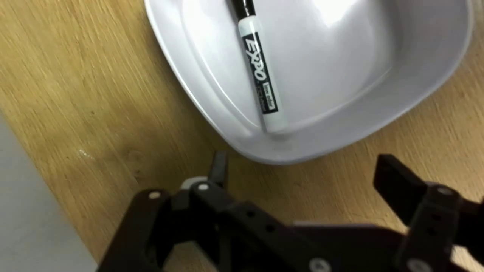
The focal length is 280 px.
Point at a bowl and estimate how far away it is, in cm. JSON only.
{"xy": [340, 64], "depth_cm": 23.2}
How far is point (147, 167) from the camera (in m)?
0.26
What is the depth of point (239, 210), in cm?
9.7
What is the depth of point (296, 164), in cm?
25.3
